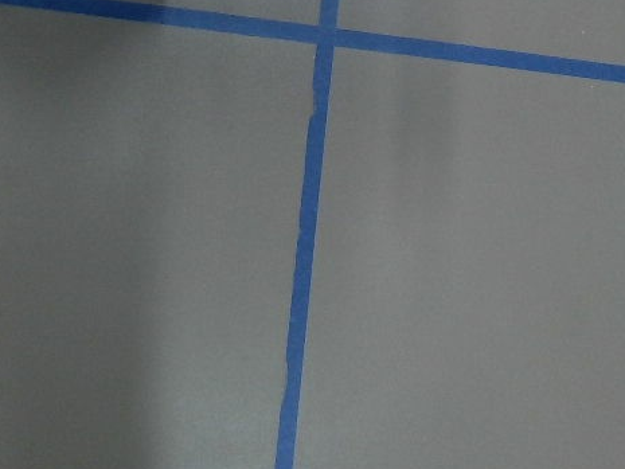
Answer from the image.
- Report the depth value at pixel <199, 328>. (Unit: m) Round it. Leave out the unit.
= 0.34
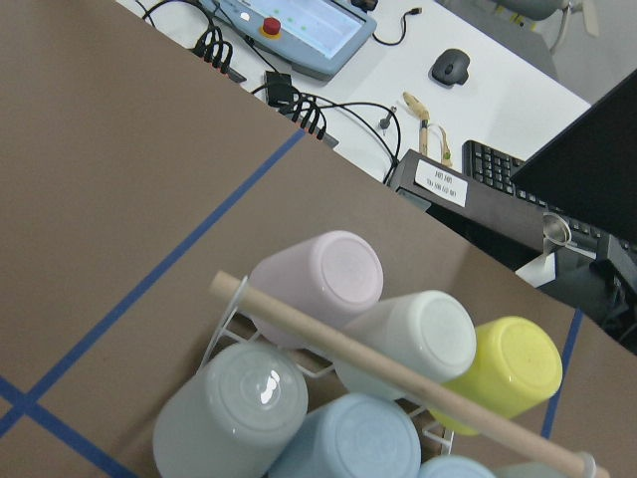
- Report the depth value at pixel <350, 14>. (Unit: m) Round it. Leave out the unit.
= 0.87
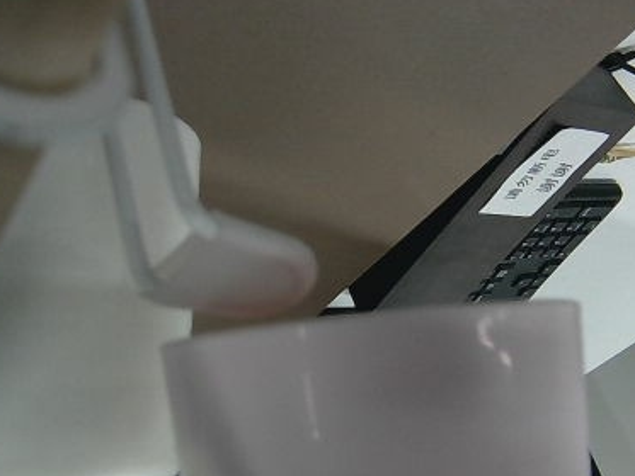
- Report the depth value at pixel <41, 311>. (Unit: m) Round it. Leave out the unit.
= 0.17
